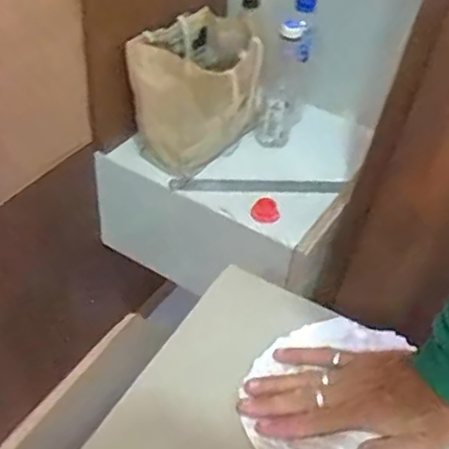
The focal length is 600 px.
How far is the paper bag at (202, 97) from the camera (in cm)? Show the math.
Edge pixels: (193, 12), (193, 175)
Real span: about 24.9 cm
Span in the image = 175 - 12 = 163 px
Depth = focal length * real span / span in the image = 600 * 24.9 / 163 = 91.7 cm
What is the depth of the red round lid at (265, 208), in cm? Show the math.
Edge pixels: (249, 213), (280, 213)
Real span: about 4.4 cm
Span in the image = 280 - 249 = 31 px
Depth = focal length * real span / span in the image = 600 * 4.4 / 31 = 85.2 cm
